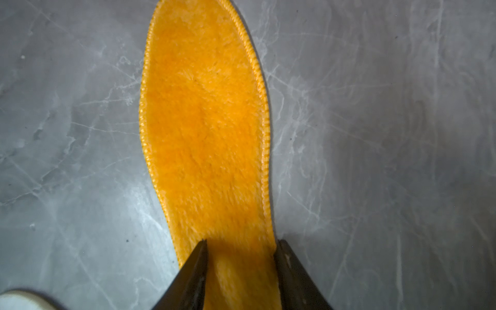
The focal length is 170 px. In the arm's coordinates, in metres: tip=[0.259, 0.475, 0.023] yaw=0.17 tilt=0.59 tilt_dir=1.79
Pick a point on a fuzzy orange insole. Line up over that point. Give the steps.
Fuzzy orange insole: at (205, 128)
Spot straight below the gripper: (244, 249)
Gap right in the image: about -0.023 m
Gap up in the image: about 0.065 m
Image right, in the arm's axes = (cos(yaw), sin(yaw)) = (cos(0.17), sin(0.17)) = (0.986, 0.169)
Image up, in the arm's axes = (-sin(yaw), cos(yaw)) = (-0.169, 0.986)
Move = gap right * image right + gap up * image up = -0.023 * (0.986, 0.169) + 0.065 * (-0.169, 0.986) = (-0.034, 0.060) m
Goal = tip + move = (0.259, 0.475) + (-0.034, 0.060) = (0.225, 0.535) m
Length of the move = sqrt((-0.034)^2 + 0.060^2) = 0.069 m
Lined up to begin with (within 0.02 m)? 0.069 >= 0.02, so no
